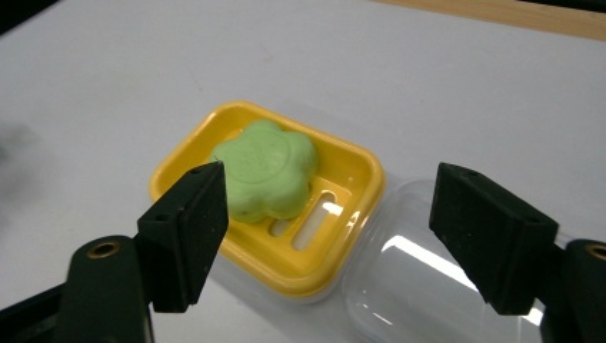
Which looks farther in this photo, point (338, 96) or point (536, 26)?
point (536, 26)

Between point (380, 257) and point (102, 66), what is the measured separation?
1.136ft

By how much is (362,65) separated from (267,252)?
18.7cm

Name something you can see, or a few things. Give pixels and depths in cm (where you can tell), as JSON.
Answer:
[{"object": "green flower-shaped soap bar", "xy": [265, 167], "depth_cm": 17.3}, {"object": "yellow plastic soap dish", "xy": [358, 196]}, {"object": "clear plastic lid", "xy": [420, 285]}]

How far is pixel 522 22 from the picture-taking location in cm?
28.9

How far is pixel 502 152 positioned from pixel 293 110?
156 mm

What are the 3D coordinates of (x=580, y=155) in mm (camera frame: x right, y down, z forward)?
(182, -11, 202)

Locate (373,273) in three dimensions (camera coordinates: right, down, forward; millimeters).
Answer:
(41, 59, 178)

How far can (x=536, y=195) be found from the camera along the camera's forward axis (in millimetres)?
191

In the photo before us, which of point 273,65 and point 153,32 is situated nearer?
point 273,65

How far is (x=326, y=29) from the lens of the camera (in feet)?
1.035

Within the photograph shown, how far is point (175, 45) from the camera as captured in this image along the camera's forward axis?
1.108 ft

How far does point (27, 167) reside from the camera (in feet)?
0.869

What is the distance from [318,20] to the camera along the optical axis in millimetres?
326

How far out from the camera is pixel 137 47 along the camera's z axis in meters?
0.345

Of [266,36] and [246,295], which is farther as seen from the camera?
[266,36]

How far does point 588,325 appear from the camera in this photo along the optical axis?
51mm

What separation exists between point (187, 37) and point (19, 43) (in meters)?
0.231
